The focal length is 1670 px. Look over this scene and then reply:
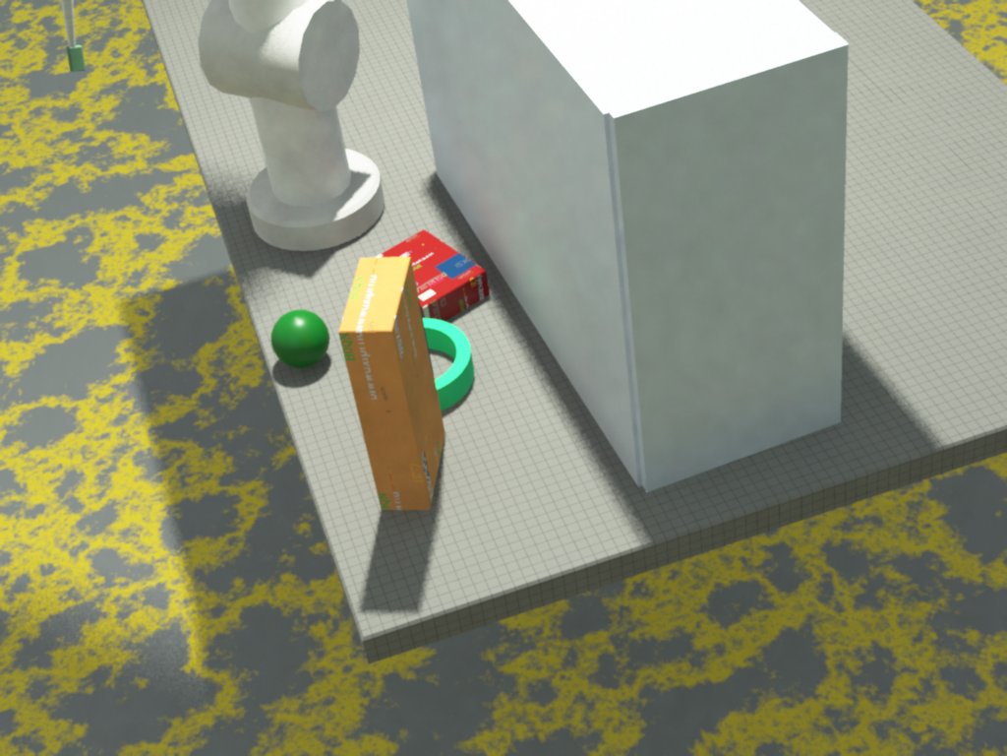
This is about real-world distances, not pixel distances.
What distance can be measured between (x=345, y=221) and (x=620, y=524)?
1.468 feet

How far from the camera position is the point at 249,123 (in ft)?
5.673

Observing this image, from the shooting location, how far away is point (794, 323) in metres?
1.214

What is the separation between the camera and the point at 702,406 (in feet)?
4.041

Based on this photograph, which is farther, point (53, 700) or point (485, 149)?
point (53, 700)

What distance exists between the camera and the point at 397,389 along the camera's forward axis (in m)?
1.198

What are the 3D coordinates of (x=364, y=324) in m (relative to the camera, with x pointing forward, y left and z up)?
(1.170, 0.098, 0.038)

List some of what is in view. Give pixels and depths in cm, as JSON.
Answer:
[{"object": "ball", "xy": [300, 339], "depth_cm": 139.1}]

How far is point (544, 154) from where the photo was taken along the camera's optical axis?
3.996 ft

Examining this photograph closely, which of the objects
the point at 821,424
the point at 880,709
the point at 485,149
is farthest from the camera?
the point at 880,709

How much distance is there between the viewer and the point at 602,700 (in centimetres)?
198.4

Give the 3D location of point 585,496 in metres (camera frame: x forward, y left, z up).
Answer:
(1.271, -0.063, -0.090)

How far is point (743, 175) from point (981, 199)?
0.460 m

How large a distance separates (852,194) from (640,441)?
41.2 centimetres

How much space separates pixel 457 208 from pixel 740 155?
51.2cm

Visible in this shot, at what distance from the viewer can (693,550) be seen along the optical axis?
4.091 feet

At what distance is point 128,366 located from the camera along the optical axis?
256.0 centimetres
